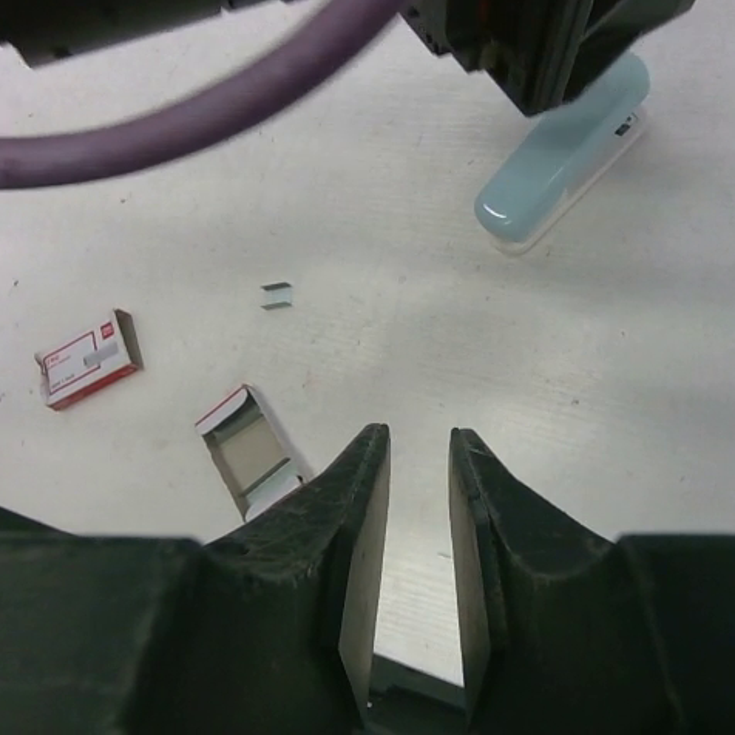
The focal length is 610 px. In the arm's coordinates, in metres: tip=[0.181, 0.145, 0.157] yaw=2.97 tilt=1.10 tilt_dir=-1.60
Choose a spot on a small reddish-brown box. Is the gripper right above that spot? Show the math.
Small reddish-brown box: pixel (101, 355)
Where the gripper would land: (512, 466)
Offset right in the image ~ -0.251 m
Offset up in the image ~ 0.070 m
Image right, in the arm's axes = (cos(yaw), sin(yaw)) = (cos(2.97), sin(2.97)) = (-0.985, 0.171)
Image up, in the arm's axes = (-sin(yaw), cos(yaw)) = (-0.171, -0.985)
Move = offset right * image right + offset up * image up = -0.251 * (-0.985, 0.171) + 0.070 * (-0.171, -0.985) = (0.235, -0.112) m
Target = tip + move = (0.181, 0.145) + (0.235, -0.112) = (0.416, 0.033) m
Distance to move = sqrt(0.235**2 + (-0.112)**2) = 0.260 m
Lined up (within 0.02 m)? 0.260 >= 0.02, so no
